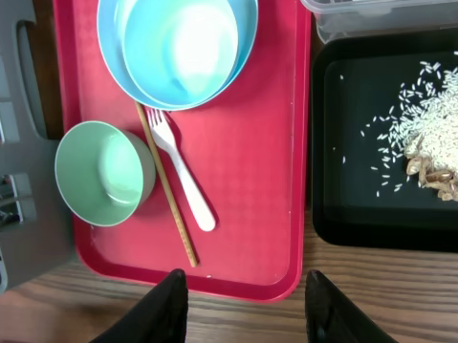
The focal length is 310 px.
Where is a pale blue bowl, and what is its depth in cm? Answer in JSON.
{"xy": [179, 46], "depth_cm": 33.8}
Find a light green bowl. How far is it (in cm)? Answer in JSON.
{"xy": [105, 167], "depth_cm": 39.0}
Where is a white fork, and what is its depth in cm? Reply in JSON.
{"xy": [164, 139], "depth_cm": 35.6}
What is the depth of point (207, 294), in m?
0.369
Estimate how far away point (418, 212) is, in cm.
30.3
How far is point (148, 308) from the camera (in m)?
0.067
